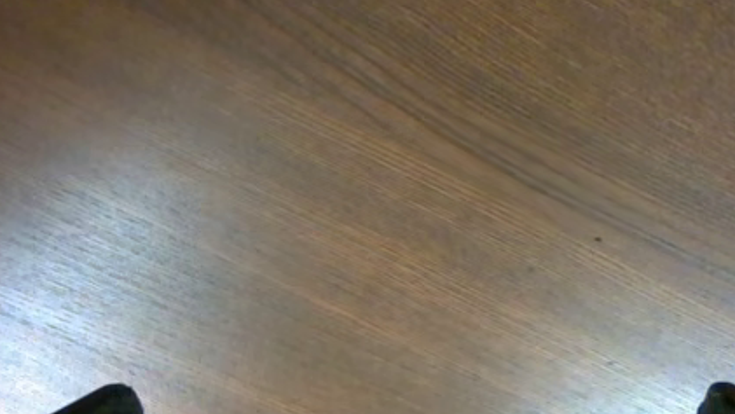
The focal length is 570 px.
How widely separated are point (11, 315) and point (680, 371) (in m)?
0.376

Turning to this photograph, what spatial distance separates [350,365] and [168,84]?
173 mm

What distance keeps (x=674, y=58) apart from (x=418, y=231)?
141 millimetres

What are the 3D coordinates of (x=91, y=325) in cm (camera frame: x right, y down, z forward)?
(-15.6, 6.8, 34.0)

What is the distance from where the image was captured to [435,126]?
263 millimetres

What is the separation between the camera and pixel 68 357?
1.154ft

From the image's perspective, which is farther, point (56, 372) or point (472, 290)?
point (56, 372)

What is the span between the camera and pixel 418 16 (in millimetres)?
249

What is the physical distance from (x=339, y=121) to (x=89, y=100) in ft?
0.412

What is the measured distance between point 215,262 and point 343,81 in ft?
0.396

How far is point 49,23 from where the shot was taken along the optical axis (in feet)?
0.935

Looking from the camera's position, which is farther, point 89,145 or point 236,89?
point 89,145

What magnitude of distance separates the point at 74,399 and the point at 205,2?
253mm

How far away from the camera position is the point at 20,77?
29.8 centimetres

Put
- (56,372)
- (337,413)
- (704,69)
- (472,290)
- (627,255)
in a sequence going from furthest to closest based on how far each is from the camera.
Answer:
(56,372)
(337,413)
(472,290)
(627,255)
(704,69)

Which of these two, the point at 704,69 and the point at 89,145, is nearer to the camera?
the point at 704,69

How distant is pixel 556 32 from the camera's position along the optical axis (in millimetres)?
239

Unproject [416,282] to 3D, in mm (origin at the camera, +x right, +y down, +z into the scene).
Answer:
(26, 39, 291)

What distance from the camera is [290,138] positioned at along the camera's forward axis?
280mm

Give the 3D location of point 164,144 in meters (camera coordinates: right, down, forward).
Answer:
(-0.099, -0.031, 0.294)

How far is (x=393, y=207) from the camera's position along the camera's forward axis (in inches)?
11.04

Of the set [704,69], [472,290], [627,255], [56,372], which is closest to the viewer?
[704,69]

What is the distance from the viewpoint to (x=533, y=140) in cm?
25.6
